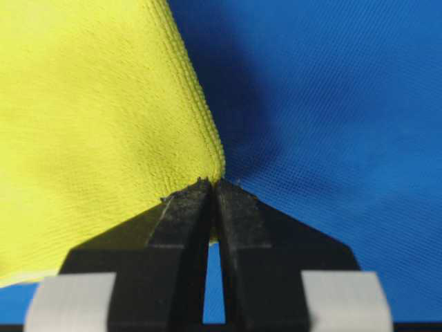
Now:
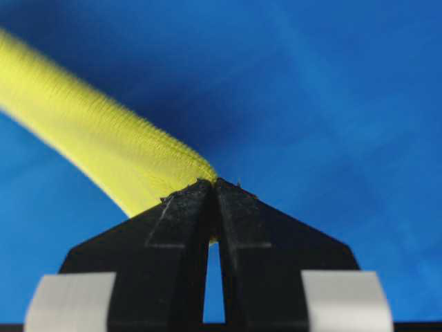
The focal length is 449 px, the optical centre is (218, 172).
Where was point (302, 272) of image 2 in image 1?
on the gripper
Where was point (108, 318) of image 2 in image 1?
on the gripper
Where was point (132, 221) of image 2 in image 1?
on the gripper
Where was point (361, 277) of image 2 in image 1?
on the gripper
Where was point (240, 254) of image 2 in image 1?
on the gripper
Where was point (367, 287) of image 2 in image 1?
on the gripper
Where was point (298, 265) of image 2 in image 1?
on the gripper
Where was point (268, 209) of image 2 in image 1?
on the gripper
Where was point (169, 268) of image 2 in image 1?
on the gripper
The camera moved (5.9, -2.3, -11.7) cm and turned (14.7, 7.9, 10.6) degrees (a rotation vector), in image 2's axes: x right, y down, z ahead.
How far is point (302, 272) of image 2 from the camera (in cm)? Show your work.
In image 1: it moves with the camera, so can't triangulate
Depth by eye ≈ 7.9 cm
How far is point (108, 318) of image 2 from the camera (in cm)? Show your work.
In image 1: it moves with the camera, so can't triangulate
Depth by eye ≈ 7.6 cm
